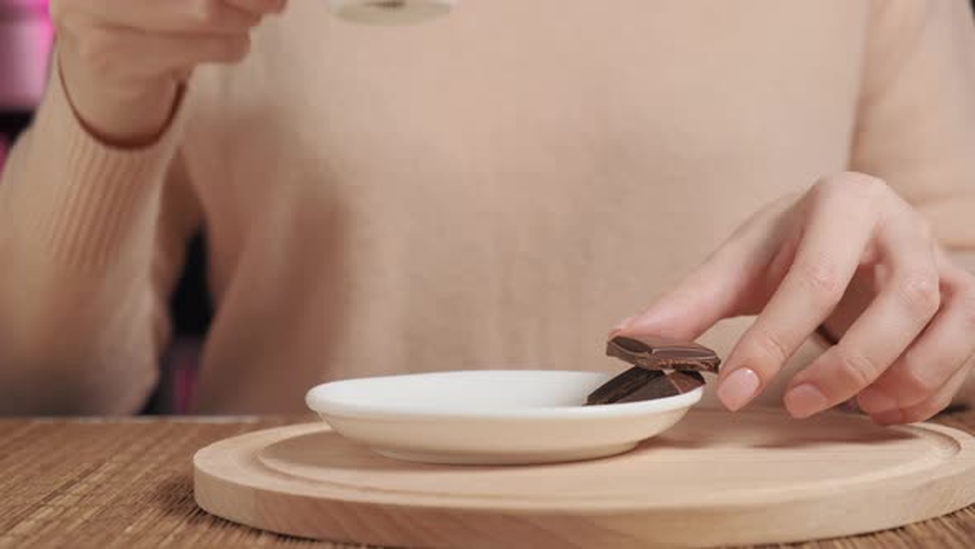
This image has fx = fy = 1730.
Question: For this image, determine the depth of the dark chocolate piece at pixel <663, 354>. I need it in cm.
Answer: 55.8 cm

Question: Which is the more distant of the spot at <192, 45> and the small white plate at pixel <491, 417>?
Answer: the spot at <192, 45>

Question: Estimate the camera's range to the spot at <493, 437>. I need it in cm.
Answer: 52.0 cm

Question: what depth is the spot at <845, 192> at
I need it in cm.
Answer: 59.8 cm

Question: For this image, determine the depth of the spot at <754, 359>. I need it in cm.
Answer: 56.5 cm

